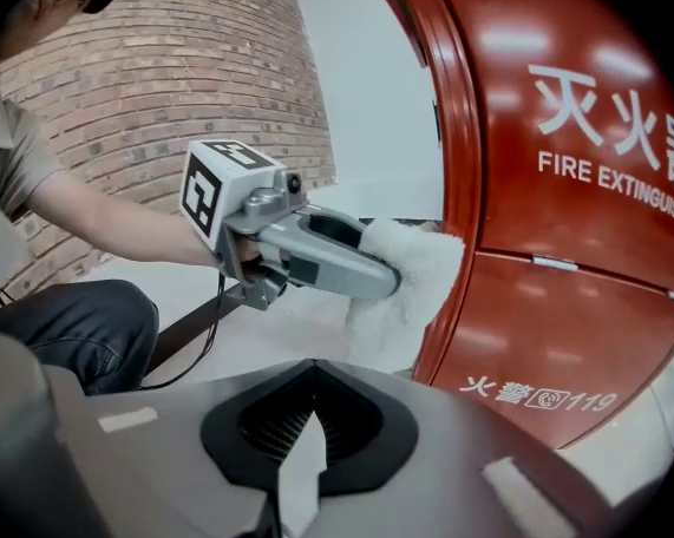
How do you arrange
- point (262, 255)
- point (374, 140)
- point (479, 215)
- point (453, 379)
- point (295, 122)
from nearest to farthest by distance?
point (479, 215)
point (262, 255)
point (453, 379)
point (295, 122)
point (374, 140)

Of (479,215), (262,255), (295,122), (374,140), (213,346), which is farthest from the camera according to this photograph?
(374,140)

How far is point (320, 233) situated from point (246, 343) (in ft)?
1.504

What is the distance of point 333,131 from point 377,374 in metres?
1.332

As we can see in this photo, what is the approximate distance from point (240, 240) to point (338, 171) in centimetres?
120.6

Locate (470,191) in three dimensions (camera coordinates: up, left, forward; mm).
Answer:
(48, -84, 95)

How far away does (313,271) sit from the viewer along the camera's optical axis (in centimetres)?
11.9

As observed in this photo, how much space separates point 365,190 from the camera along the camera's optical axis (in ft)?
3.642

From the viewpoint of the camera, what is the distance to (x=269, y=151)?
69.7 cm

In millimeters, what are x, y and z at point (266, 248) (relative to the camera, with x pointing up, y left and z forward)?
(16, 52, 126)

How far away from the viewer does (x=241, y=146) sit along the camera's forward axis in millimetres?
132

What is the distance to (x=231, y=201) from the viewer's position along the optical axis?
0.105 metres

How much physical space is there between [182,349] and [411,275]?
0.692 m

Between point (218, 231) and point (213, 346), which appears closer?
point (218, 231)

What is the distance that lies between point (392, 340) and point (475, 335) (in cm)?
7.7

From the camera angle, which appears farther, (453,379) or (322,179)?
(322,179)

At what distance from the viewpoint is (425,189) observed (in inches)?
36.23

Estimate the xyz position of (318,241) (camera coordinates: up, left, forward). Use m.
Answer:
(0.019, 0.013, 0.122)

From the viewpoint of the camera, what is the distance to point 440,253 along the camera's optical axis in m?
0.102

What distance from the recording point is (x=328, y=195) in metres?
1.082

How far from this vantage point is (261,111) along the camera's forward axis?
609mm

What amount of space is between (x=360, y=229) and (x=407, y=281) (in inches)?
2.88

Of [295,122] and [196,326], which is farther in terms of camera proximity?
[295,122]
